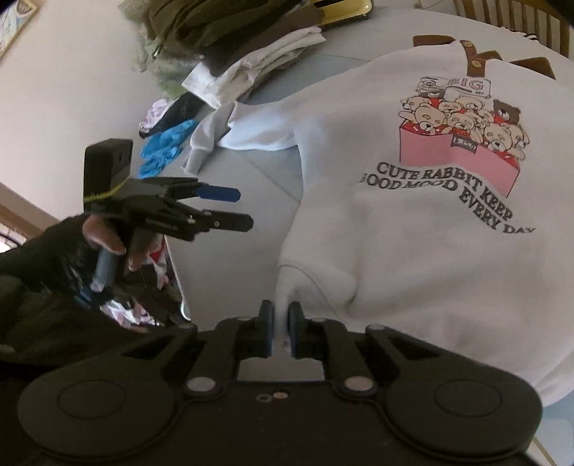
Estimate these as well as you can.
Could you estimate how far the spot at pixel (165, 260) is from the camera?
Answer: about 79.8 cm
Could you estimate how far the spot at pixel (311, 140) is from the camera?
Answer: about 28.2 cm
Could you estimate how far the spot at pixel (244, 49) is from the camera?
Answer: about 42.2 cm
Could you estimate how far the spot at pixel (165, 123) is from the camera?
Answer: about 63.9 cm
